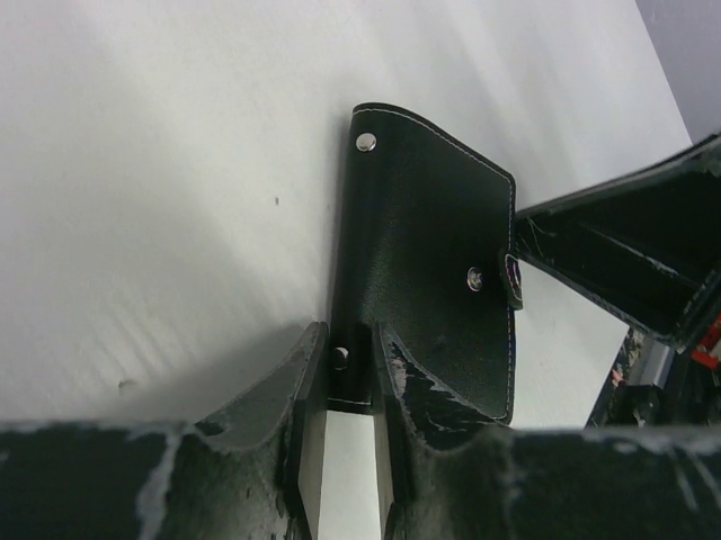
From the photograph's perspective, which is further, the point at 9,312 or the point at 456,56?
the point at 456,56

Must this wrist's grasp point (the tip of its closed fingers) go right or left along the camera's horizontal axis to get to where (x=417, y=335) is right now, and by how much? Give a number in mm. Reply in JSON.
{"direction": "right", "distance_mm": 23}

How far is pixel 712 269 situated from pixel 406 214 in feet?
0.334

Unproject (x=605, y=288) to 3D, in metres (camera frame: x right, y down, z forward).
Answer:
(0.094, 0.007, 0.188)

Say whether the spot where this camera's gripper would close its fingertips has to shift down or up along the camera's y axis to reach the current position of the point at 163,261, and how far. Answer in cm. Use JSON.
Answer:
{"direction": "up", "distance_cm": 2.1}

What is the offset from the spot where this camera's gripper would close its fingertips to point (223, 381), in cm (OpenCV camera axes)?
(-3.4, 1.1, -1.7)

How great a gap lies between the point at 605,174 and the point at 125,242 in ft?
1.004

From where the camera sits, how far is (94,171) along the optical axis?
121 millimetres

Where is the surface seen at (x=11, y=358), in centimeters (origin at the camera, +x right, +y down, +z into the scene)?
(-7.5, 1.9, 10.3)

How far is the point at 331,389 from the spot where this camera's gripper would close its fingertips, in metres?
0.018

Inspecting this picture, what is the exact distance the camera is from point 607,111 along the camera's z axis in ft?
1.149

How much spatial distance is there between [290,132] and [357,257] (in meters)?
0.048

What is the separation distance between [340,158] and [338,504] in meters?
0.115

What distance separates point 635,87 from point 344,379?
0.389 meters

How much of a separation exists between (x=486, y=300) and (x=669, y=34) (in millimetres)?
508

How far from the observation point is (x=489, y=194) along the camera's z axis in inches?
7.68

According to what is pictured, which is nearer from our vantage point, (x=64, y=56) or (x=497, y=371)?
(x=64, y=56)

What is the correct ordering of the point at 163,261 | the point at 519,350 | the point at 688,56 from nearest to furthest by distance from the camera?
the point at 163,261 → the point at 519,350 → the point at 688,56

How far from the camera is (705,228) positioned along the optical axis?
16.5 cm

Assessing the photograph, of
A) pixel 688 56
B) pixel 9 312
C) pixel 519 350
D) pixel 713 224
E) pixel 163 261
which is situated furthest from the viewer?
pixel 688 56

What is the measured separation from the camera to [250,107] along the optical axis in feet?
0.507

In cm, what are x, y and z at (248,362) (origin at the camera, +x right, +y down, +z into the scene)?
(-3.2, 2.6, 13.7)

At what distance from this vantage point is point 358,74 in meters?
0.190

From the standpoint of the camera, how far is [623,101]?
0.375 metres

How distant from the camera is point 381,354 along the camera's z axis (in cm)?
11.3

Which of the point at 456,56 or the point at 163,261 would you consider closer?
the point at 163,261

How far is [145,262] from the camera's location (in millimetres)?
125
